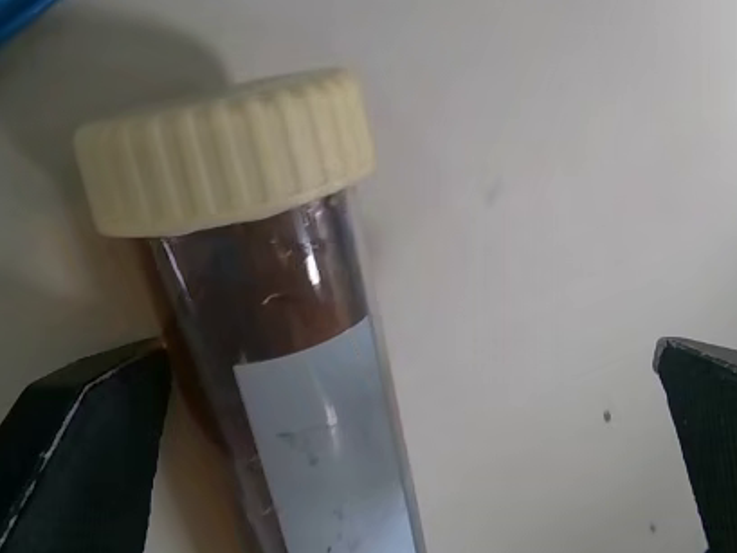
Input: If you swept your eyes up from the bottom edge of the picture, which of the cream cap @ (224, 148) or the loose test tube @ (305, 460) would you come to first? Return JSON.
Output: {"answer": "the loose test tube"}
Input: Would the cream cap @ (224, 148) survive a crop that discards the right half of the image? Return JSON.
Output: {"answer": "yes"}
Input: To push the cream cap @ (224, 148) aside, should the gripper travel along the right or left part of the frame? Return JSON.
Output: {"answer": "left"}
